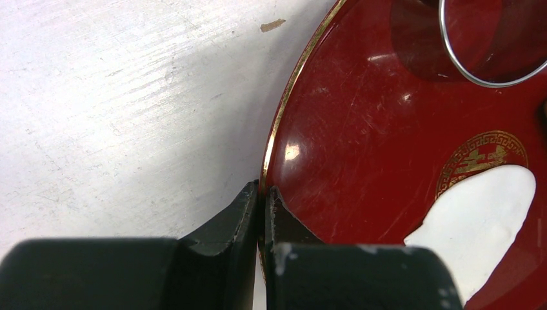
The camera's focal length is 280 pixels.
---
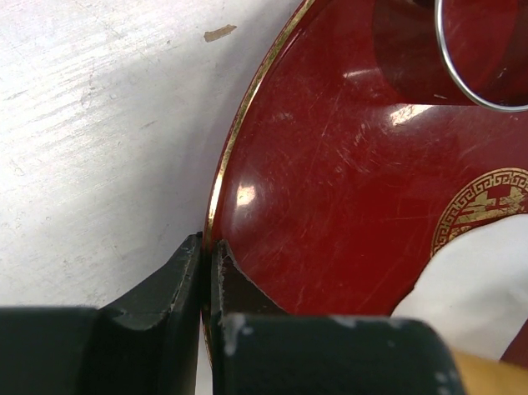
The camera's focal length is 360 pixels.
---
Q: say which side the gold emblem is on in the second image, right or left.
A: right
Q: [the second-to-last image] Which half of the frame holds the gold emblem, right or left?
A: right
